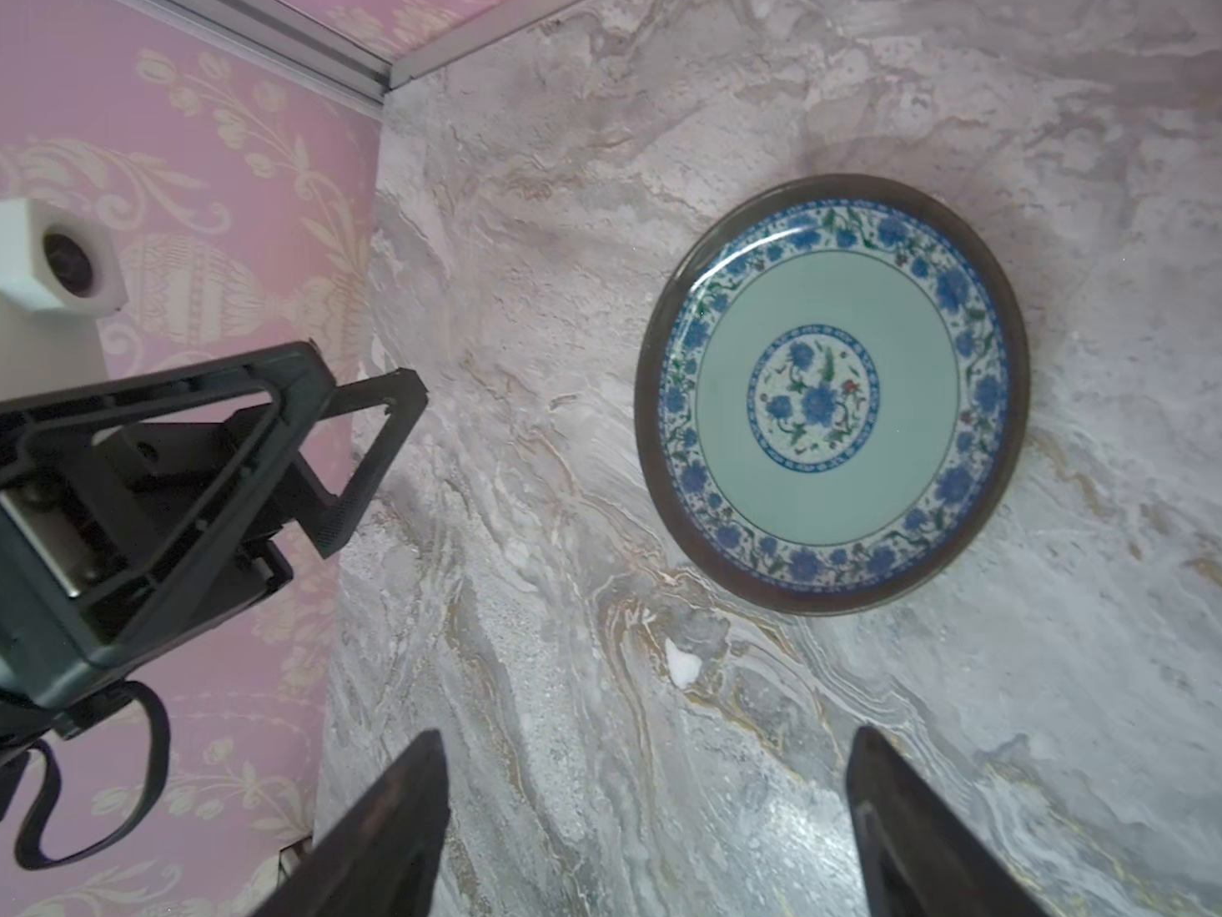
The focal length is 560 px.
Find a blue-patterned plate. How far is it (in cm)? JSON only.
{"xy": [835, 342], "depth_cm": 21.5}
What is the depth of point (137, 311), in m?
0.439
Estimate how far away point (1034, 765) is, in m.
0.174
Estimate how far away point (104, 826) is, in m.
0.475
